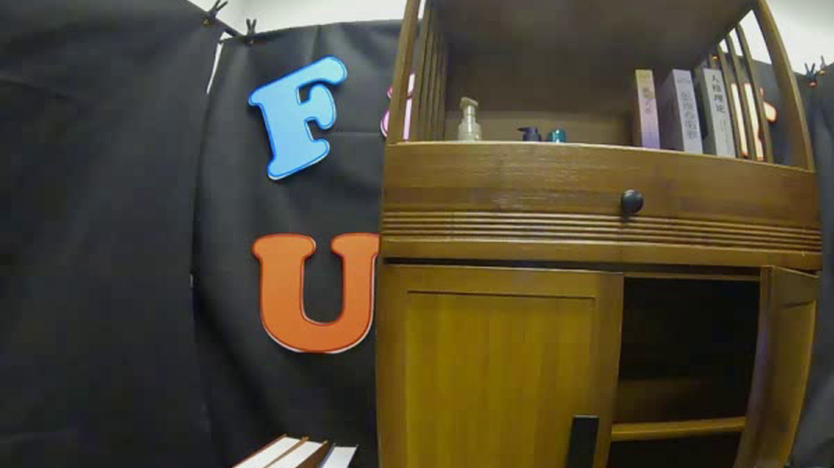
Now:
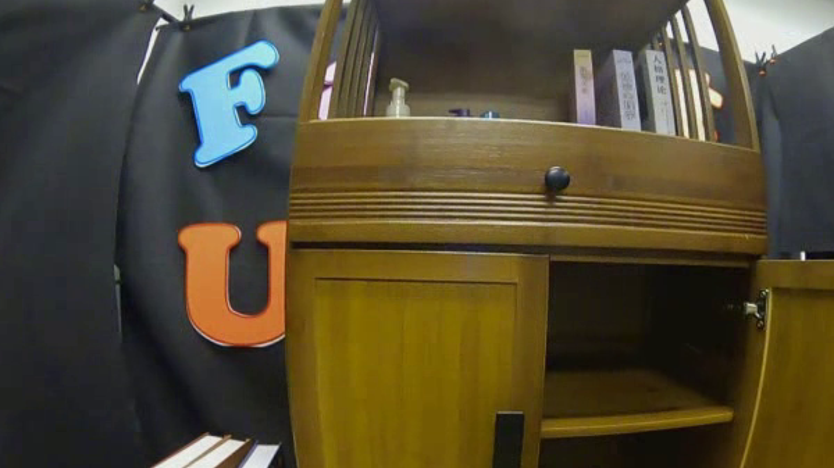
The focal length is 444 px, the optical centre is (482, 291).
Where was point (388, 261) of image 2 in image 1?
[476, 277]
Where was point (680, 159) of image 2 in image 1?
[743, 180]
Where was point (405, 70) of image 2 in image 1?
[472, 88]
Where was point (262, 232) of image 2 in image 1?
[337, 244]
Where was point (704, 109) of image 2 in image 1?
[759, 123]
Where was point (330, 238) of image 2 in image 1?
[421, 254]
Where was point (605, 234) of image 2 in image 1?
[674, 252]
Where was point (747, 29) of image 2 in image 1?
[796, 41]
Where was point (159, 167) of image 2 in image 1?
[232, 179]
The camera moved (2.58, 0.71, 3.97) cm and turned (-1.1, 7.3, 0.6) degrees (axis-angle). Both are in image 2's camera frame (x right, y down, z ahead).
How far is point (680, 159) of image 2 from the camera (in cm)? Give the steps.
Match in image 1: (743, 180)
Lens distortion: too large to triangulate
Depth ~ 45.3 cm
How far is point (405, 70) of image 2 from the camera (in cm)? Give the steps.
Match in image 1: (472, 88)
Lens distortion: too large to triangulate
Depth ~ 77.6 cm
